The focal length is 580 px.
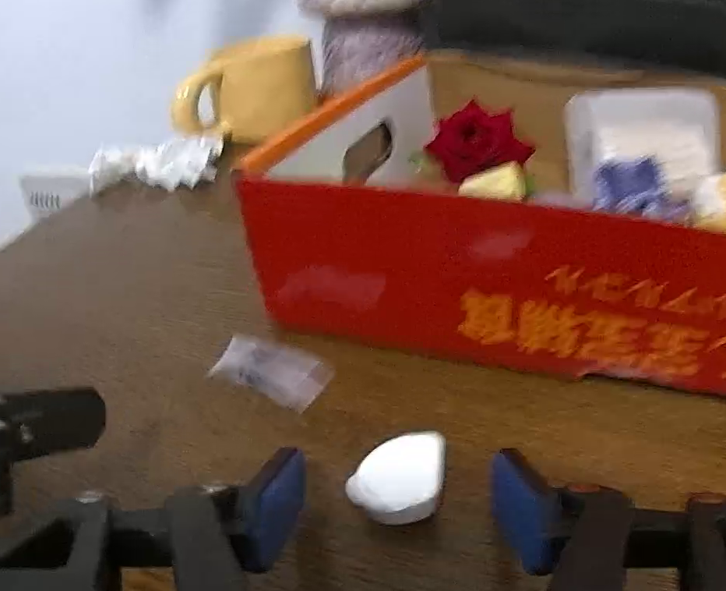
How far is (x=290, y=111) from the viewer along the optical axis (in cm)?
47.6

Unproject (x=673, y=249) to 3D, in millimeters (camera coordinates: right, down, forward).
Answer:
(91, -14, 153)

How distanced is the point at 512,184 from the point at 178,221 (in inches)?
8.23

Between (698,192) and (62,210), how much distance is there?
1.410 ft

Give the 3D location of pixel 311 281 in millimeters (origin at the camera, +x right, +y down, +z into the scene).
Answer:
(-20, -5, 223)

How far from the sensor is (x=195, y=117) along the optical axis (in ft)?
1.46

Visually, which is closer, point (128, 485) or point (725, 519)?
point (725, 519)

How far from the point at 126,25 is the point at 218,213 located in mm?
591

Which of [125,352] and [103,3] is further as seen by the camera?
[103,3]

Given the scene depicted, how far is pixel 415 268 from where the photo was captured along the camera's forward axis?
0.20 meters

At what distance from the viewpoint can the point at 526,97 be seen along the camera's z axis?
0.36m

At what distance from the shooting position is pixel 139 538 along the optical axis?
8.3 centimetres

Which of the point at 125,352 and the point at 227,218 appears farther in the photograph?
the point at 227,218

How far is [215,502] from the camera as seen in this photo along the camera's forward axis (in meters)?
0.09

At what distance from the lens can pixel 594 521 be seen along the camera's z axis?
0.08 meters

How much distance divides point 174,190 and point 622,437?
0.35 meters

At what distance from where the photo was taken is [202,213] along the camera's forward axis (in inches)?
14.42

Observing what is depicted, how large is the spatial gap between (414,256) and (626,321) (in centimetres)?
7.4

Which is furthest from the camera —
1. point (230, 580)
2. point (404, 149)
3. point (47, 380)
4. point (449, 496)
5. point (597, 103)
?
point (404, 149)

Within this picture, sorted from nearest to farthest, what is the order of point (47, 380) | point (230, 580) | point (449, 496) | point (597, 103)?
point (230, 580) → point (449, 496) → point (47, 380) → point (597, 103)

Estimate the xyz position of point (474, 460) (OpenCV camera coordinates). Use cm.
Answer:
(3.5, 5.3, 17.8)

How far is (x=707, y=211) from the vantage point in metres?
0.20

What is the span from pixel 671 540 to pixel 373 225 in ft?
0.46
